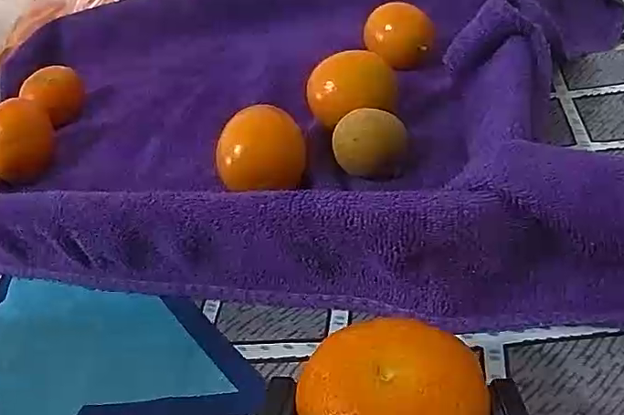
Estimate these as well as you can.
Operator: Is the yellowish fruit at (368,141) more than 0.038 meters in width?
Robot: No
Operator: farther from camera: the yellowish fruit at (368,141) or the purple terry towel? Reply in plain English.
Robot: For the yellowish fruit at (368,141) versus the purple terry towel, the deeper object is the yellowish fruit.
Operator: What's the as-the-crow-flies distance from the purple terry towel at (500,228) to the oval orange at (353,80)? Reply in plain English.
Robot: distance from the purple terry towel at (500,228) to the oval orange at (353,80) is roughly 0.094 meters
